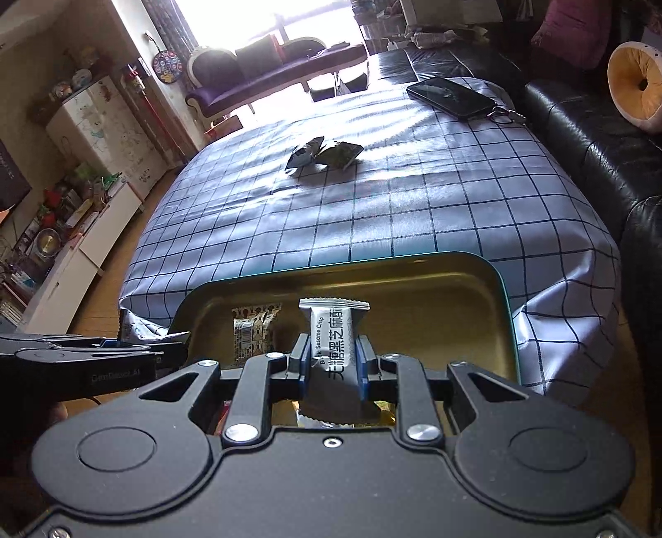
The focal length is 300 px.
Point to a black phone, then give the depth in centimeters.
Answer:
[448, 97], 41.5 centimeters

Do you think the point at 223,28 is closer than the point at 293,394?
No

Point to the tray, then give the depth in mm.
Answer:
(413, 260), 245 mm

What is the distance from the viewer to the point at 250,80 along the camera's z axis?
7.947 ft

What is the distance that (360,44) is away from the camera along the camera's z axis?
2144 mm

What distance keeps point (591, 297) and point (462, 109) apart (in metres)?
0.318

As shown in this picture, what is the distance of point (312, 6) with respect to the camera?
2.153 m

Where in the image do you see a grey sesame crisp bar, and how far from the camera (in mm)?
(333, 326), 135 mm

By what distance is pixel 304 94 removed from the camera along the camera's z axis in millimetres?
2785

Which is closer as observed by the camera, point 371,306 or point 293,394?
point 293,394

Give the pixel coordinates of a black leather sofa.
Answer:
(587, 137)

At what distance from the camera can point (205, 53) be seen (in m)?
2.258

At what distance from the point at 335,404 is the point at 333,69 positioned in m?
2.773

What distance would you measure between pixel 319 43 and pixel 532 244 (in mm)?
2990

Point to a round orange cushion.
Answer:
(637,83)

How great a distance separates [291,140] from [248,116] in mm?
2893

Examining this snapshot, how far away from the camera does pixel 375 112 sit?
0.469 meters

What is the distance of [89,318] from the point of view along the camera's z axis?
1549 millimetres

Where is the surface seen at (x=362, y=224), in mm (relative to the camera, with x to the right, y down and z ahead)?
(30, -47, 318)

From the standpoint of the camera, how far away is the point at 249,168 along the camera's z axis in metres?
0.491

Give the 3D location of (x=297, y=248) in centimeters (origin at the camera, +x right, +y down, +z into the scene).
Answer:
(-3.9, -2.2, 32.5)

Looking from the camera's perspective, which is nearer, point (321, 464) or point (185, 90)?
point (321, 464)
